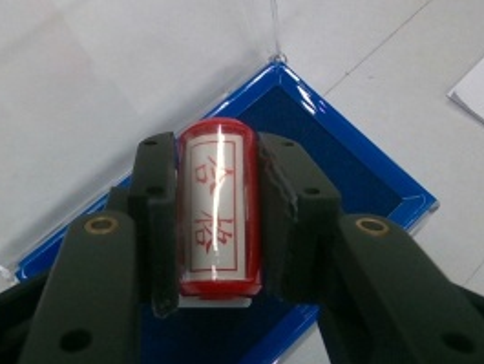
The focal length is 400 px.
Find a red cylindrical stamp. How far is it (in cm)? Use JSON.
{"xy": [218, 242], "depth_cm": 9.8}
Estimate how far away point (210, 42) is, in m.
0.185
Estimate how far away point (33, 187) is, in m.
0.165
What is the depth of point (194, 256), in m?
0.099
